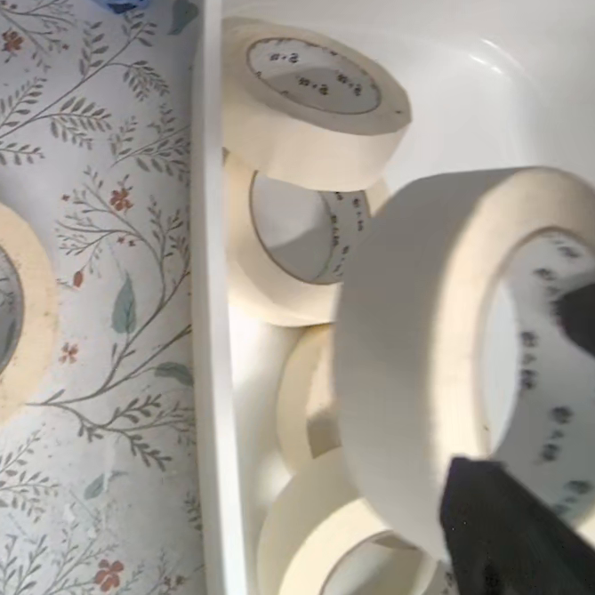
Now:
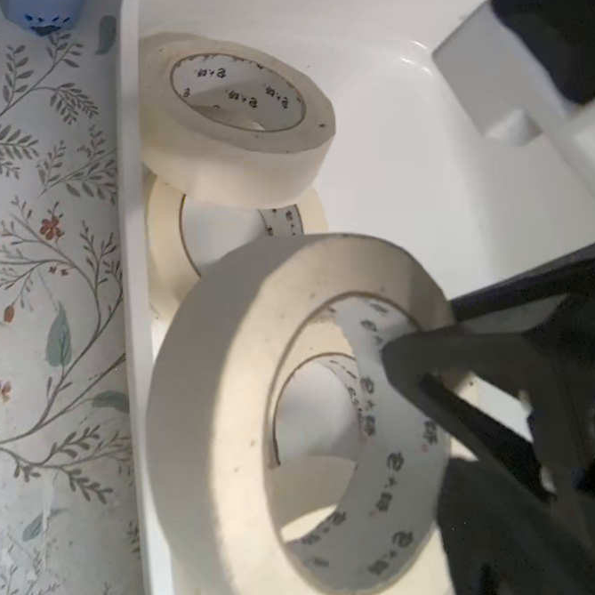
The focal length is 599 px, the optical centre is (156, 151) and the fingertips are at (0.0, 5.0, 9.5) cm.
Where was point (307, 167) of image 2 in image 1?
[381, 152]
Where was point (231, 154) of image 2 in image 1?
[308, 133]
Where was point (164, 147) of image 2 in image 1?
[240, 124]
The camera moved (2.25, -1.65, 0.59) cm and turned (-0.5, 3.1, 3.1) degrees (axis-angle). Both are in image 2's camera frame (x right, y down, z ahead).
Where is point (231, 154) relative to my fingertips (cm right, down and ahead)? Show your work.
Match in image 1: (308, 133)
Lens distortion: small
With the camera's turn undone = (308, 133) rotated by (0.5, -3.1, -3.1) degrees = (273, 121)
Parallax in x = 273 - 231 = 42 px
Pixels from centre = 273 - 156 = 117 px
Depth = (focal length * move right - pixels from centre * move ahead) / parallax = (599 * 2.25 - 117 * 0.59) / 42 = (1347.75 - 69.03) / 42 = 1278.72 / 42 = 30.4 cm
Right of the camera = (x - centre x) * depth / focal length = (231 - 156) * 30.4 / 599 = 3.8 cm
Down from the camera = (y - centre y) * depth / focal length = (154 - 151) * 30.4 / 599 = 0.2 cm
Offset = (right, down, depth) - fingertips = (3.8, 0.2, 30.4) - (0.0, 5.0, 9.5) = (3.8, -4.8, 20.9) cm
Between the fingers? no
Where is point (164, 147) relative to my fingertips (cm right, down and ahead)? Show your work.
Match in image 1: (240, 124)
Lens distortion: small
With the camera's turn undone = (240, 124) rotated by (0.5, -3.1, -3.1) degrees = (206, 115)
Parallax in x = 206 - 164 = 42 px
Pixels from centre = 206 - 156 = 50 px
Depth = (focal length * move right - pixels from centre * move ahead) / parallax = (599 * 2.25 - 50 * 0.59) / 42 = (1347.75 - 29.5) / 42 = 1318.25 / 42 = 31.4 cm
Right of the camera = (x - centre x) * depth / focal length = (164 - 156) * 31.4 / 599 = 0.4 cm
Down from the camera = (y - centre y) * depth / focal length = (147 - 151) * 31.4 / 599 = -0.2 cm
Offset = (right, down, depth) - fingertips = (0.4, -0.2, 31.4) - (0.0, 5.0, 9.5) = (0.4, -5.2, 21.9) cm
Between the fingers? no
